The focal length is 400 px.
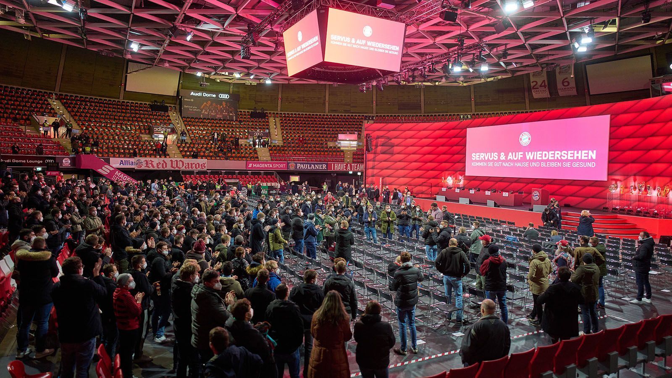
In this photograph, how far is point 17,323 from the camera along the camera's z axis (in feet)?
16.3

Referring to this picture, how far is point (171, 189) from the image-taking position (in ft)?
63.2

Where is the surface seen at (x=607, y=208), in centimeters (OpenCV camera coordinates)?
(1169, 82, 1709)

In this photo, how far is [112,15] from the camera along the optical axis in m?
20.1

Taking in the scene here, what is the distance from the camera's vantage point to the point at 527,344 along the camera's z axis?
596 centimetres

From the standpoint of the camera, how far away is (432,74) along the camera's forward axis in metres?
28.3

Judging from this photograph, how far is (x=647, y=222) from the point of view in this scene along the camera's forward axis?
14.9 m

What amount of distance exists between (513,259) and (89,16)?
2156 cm

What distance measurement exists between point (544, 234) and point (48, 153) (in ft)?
79.5

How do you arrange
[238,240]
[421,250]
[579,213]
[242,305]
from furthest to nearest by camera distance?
[579,213]
[421,250]
[238,240]
[242,305]

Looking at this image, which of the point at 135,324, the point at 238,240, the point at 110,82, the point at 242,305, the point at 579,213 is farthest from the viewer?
the point at 110,82

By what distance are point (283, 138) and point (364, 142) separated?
7059 millimetres

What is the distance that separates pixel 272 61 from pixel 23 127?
1516 cm

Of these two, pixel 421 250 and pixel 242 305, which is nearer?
pixel 242 305

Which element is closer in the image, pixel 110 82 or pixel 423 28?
pixel 423 28

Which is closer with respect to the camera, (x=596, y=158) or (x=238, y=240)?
(x=238, y=240)

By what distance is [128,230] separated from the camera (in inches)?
332

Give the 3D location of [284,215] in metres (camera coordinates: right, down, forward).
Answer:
(-1.43, 0.73, 11.02)

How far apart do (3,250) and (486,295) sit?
9408mm

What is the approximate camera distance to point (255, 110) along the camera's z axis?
3456 centimetres

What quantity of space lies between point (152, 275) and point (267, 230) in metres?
4.59

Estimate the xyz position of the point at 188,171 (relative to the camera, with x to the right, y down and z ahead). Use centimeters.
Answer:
(-1026, -118, 2762)

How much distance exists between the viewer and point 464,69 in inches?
1088
